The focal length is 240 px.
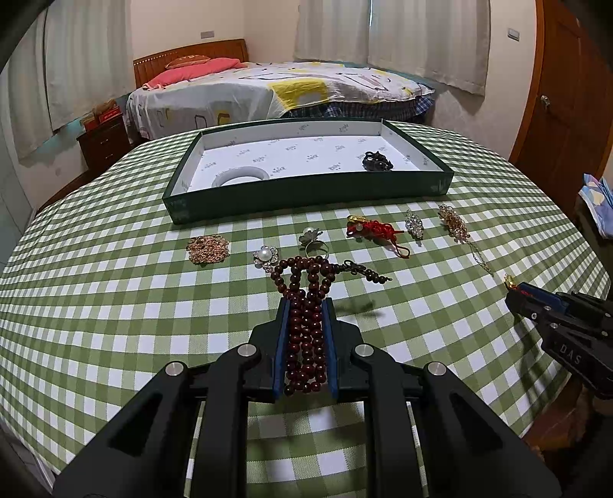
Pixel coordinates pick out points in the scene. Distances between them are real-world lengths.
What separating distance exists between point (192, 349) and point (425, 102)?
67.16 inches

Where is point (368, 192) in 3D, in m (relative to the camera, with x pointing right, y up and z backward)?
(0.066, 0.058, -0.241)

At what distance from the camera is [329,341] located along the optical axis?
0.289ft

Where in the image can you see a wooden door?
[567,96]

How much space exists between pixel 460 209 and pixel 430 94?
1.559 metres

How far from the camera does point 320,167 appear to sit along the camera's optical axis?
0.299m

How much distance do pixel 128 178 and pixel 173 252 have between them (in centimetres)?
25.4

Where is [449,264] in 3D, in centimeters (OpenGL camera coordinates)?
(13.0, -1.6, -18.6)

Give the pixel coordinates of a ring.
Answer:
(322, 243)

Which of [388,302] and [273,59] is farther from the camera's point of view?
[273,59]

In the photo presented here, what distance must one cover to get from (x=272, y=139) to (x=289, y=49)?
7.668ft

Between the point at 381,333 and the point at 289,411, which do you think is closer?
the point at 289,411

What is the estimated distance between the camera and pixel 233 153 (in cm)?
33.6

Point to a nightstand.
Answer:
(104,144)

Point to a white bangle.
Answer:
(240, 177)

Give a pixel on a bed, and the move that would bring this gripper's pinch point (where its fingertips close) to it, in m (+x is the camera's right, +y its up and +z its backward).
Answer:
(268, 92), offset (-0.098, 0.434, -0.380)

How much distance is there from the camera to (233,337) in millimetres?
142

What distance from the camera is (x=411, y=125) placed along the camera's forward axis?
1.787ft

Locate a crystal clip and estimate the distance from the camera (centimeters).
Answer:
(415, 224), 21.5 centimeters

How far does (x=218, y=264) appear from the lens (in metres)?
0.186

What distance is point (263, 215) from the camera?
0.756ft

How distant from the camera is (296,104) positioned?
57.7 cm

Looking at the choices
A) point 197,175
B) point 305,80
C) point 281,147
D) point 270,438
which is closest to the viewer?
point 270,438
